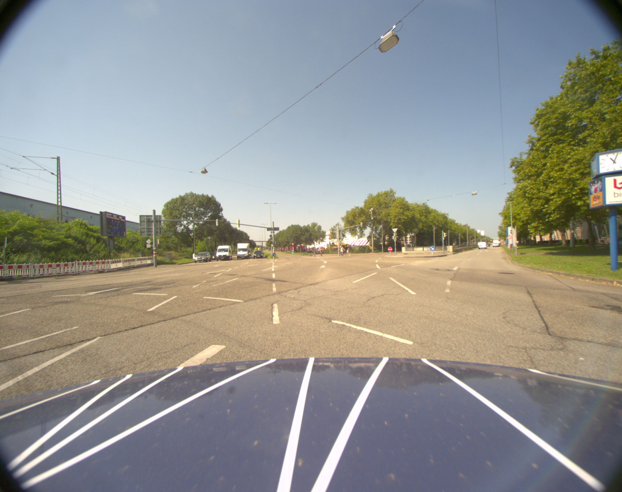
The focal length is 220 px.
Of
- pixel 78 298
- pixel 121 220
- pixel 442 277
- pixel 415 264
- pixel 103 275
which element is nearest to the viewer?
pixel 78 298

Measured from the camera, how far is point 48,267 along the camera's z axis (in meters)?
16.6

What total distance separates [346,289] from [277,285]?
9.39ft

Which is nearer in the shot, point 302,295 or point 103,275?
point 302,295

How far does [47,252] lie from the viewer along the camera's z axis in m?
18.6

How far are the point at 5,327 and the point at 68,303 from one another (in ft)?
7.57

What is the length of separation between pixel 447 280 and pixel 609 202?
8.04 meters

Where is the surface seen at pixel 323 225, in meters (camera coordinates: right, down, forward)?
(3.66, -7.25, 69.52)

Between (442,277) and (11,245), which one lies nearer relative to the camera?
(442,277)

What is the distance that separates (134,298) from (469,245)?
224ft

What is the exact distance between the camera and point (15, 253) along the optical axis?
17.3 meters

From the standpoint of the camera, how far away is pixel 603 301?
6.16 m

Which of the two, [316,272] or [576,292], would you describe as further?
[316,272]

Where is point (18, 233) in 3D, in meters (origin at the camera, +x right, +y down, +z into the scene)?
(-24.29, -1.26, 18.07)

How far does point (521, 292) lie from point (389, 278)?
4341 mm

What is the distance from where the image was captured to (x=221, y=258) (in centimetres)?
3553

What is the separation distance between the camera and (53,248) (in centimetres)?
1921

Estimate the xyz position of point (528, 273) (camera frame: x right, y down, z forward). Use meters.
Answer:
(11.20, 1.32, 11.33)

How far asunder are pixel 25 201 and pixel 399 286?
80542 mm

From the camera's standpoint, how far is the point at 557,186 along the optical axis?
16.8 m

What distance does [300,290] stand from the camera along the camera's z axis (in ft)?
25.7

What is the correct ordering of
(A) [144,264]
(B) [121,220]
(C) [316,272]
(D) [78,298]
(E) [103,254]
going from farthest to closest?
(B) [121,220] → (A) [144,264] → (E) [103,254] → (C) [316,272] → (D) [78,298]

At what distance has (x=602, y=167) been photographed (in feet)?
32.1
